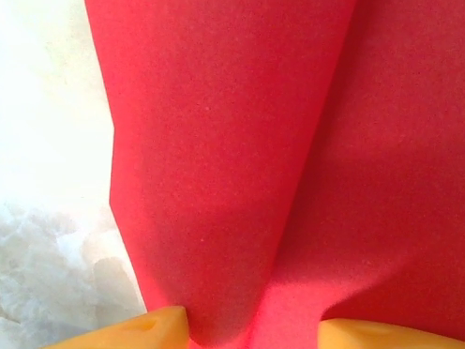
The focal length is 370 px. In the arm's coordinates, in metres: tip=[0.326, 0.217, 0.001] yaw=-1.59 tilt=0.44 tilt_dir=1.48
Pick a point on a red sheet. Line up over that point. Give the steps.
Red sheet: at (422, 221)
Where the gripper would land: (263, 323)
Gap right in the picture: about 0.031 m
Gap up in the picture: about 0.039 m
Picture right, in the arm's axes = (cos(yaw), sin(yaw)) = (cos(-1.59), sin(-1.59)) = (-0.019, -1.000)
Picture up, in the arm's axes = (-sin(yaw), cos(yaw)) = (1.000, -0.019)
Move = gap right * picture right + gap up * picture up = 0.031 * (-0.019, -1.000) + 0.039 * (1.000, -0.019) = (0.038, -0.032) m
New position = tip + move = (0.326, 0.217) + (0.038, -0.032) = (0.364, 0.185) m
Distance to move = sqrt(0.038^2 + (-0.032)^2) = 0.050 m
Lined up before moving (within 0.02 m)? 0.050 >= 0.02, so no
